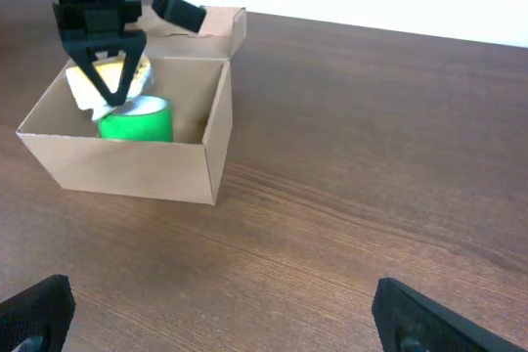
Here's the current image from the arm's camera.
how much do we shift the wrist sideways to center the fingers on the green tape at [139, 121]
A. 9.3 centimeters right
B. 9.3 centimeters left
B.

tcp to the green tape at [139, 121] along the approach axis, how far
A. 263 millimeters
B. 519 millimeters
A.

